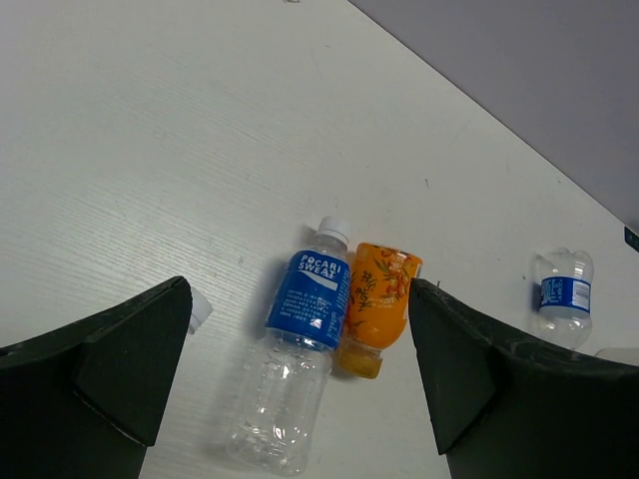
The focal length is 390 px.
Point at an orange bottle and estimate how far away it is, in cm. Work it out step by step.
Position in the image: (382, 269)
Edges: (358, 374), (391, 249)
Apparent size = √((391 - 358)² + (374 - 249)²) = 129 px
Actual size ≈ 11.5 cm
Distance from the camera = focal length · actual size / apparent size = 390 · 11.5 / 129 = 34.8 cm
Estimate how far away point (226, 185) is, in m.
0.355
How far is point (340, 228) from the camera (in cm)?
35.2
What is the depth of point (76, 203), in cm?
29.4
